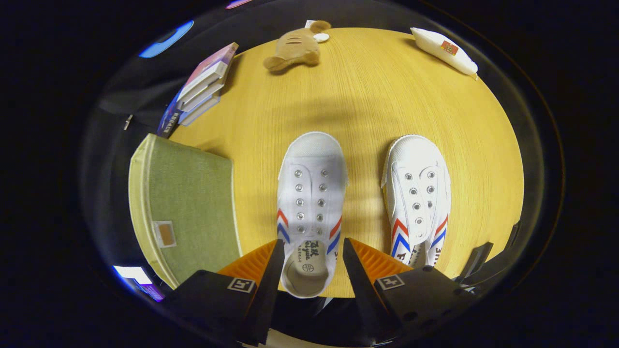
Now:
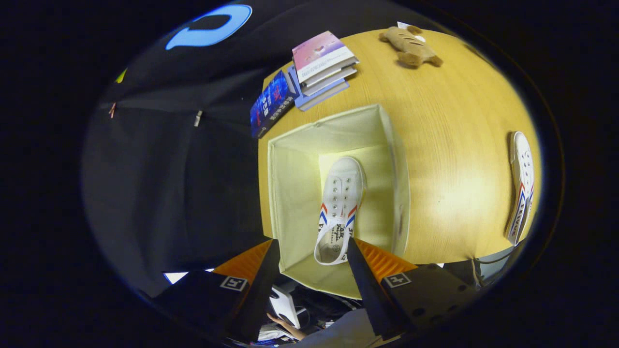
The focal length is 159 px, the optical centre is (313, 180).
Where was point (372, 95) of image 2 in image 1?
[228, 109]
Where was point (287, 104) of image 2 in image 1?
[175, 119]
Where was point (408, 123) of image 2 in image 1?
[243, 137]
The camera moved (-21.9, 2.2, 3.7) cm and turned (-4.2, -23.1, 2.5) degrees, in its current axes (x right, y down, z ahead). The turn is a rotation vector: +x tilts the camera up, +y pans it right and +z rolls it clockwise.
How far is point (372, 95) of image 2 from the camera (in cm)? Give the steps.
In image 1: (228, 109)
Lens distortion: too large to triangulate
Depth ≈ 30.8 cm
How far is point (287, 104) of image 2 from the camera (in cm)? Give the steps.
In image 1: (175, 119)
Lens distortion: too large to triangulate
Depth ≈ 42.2 cm
